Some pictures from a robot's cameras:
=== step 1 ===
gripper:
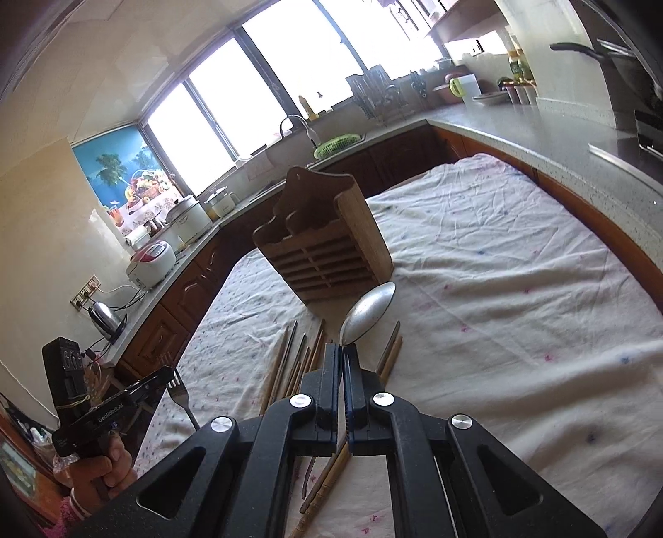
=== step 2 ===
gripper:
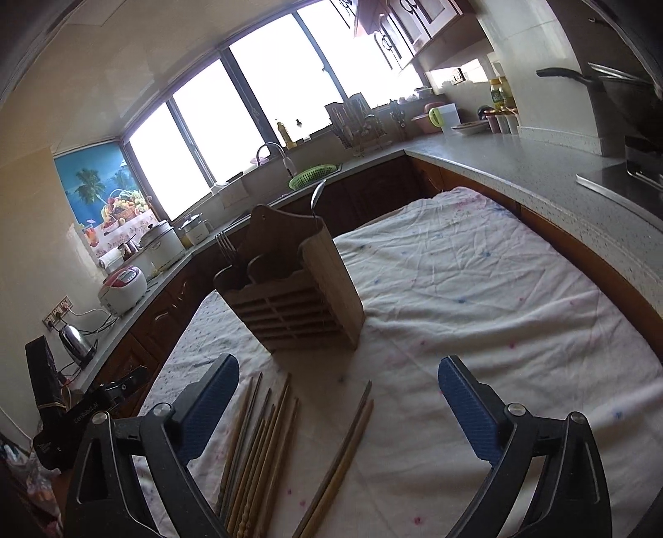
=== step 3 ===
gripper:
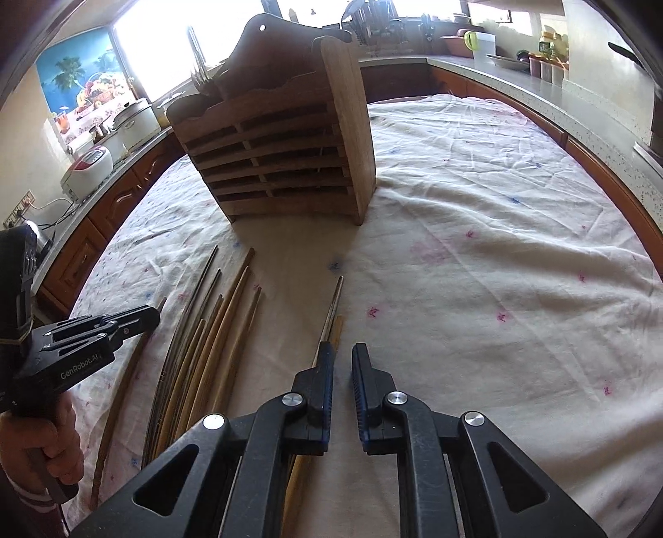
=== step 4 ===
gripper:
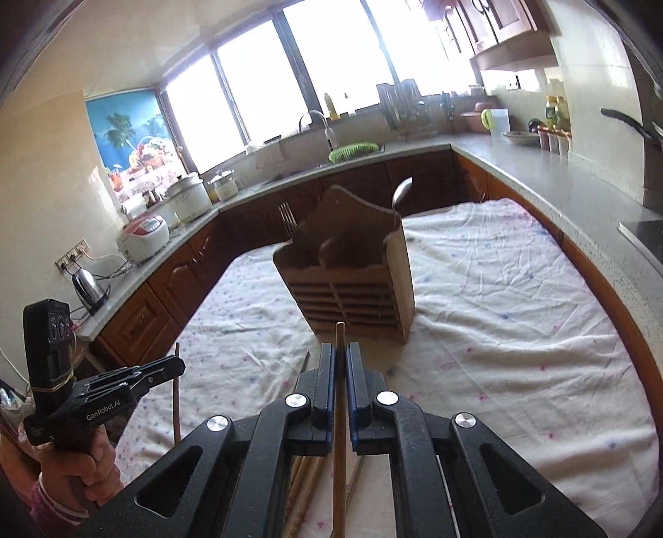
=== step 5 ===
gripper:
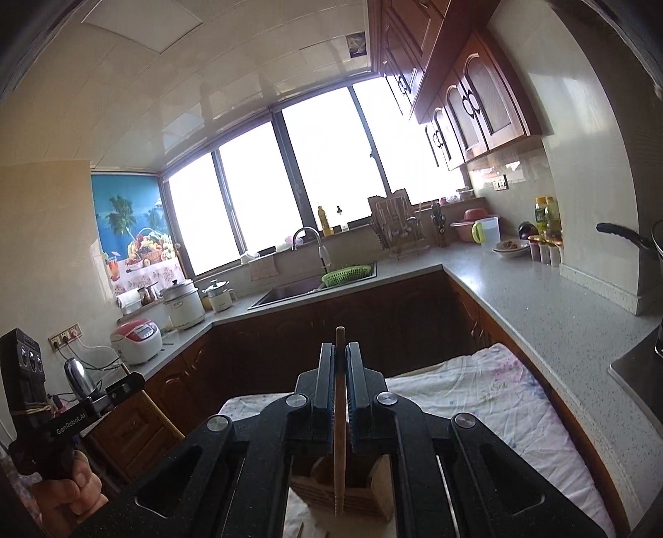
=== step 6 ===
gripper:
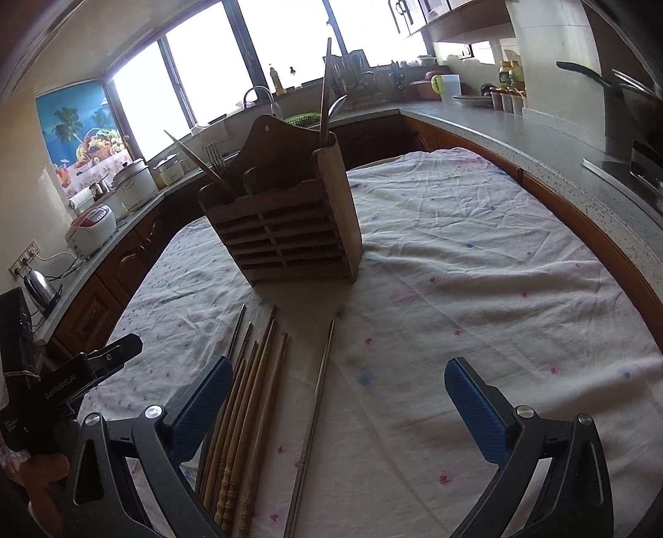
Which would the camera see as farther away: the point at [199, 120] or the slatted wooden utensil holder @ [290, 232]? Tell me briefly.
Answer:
The point at [199, 120], by depth.
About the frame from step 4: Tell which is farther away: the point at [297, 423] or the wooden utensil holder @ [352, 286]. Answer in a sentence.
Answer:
The wooden utensil holder @ [352, 286] is deeper.
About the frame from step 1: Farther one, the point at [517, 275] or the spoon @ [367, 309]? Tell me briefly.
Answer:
The point at [517, 275], I'd say.
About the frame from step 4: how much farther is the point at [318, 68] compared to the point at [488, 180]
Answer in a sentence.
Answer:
It's 0.714m farther away.
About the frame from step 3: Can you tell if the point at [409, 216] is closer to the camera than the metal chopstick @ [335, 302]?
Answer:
no
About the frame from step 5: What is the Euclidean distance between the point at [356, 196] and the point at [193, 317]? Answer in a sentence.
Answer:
It comes to 1.451m.
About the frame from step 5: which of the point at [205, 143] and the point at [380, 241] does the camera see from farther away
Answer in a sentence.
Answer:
That's the point at [205, 143].
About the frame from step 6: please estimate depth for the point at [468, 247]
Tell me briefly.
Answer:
Approximately 0.254m.
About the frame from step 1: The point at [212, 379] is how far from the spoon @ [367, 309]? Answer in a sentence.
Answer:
I get 0.359m.
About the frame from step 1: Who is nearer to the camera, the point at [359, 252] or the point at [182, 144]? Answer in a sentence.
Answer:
The point at [359, 252] is nearer the lens.
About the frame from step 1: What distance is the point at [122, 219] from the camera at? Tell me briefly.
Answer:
About 1.415m.
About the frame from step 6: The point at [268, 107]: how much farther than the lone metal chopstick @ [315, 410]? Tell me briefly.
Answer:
Roughly 1.184m farther from the camera.
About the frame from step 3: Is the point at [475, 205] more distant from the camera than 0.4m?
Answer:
no
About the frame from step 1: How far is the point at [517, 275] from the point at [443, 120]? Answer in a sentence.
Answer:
It comes to 0.867m.
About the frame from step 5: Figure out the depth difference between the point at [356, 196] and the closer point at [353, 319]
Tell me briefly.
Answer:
0.518m behind.
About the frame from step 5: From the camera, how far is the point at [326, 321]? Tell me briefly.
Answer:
1.360m or so.
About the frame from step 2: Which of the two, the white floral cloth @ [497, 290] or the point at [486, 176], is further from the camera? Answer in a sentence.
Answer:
The more distant is the point at [486, 176].
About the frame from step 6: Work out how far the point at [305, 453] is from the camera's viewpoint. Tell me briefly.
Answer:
Roughly 0.151m.
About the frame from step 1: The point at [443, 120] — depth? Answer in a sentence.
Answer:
I'd estimate 0.780m.
